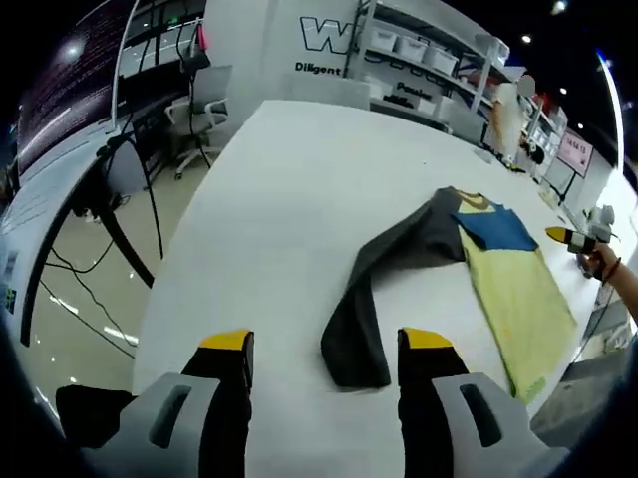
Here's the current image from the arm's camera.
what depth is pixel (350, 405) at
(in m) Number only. 0.127
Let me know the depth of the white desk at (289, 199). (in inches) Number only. 11.3
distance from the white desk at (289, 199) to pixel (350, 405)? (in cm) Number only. 25.5
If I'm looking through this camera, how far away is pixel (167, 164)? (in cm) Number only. 167.7
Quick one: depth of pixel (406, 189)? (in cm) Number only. 36.4
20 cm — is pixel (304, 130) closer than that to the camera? No
